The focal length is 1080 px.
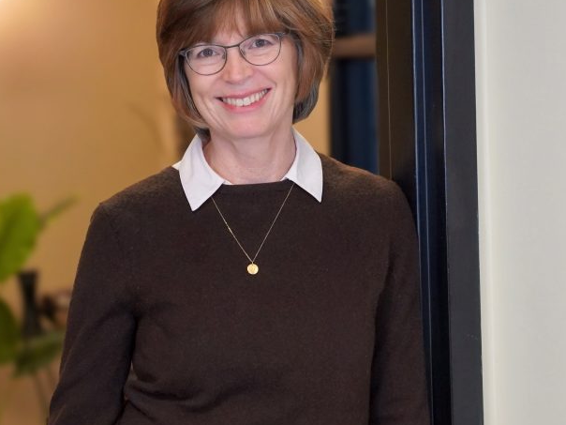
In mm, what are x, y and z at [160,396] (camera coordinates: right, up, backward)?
(-136, -204, -1194)

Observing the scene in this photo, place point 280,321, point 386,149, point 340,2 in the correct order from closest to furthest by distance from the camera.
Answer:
1. point 280,321
2. point 386,149
3. point 340,2

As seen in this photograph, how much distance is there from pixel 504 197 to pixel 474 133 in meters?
0.08

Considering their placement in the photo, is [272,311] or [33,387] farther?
[33,387]

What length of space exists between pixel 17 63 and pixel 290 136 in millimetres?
2763

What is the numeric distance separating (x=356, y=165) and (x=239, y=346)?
139cm

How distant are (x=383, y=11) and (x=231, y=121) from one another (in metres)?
0.30

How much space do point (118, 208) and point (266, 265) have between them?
17cm

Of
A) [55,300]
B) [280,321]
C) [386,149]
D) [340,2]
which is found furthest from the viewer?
[55,300]

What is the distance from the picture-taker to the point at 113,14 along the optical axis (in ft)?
12.8

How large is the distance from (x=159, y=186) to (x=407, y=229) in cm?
28

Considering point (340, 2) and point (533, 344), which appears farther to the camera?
point (340, 2)

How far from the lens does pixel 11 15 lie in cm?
378

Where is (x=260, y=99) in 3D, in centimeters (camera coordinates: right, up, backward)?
(-2, 12, -115)

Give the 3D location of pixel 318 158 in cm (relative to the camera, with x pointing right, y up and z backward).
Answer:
(4, 6, -123)

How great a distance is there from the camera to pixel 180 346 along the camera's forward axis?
1146mm

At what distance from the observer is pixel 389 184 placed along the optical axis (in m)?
1.26

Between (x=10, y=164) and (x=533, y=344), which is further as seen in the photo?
(x=10, y=164)

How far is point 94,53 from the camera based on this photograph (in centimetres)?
388

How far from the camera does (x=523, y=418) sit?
1276 mm

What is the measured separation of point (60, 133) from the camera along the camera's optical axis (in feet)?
12.6

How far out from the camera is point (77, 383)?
1.19 m

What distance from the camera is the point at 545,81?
1.21m
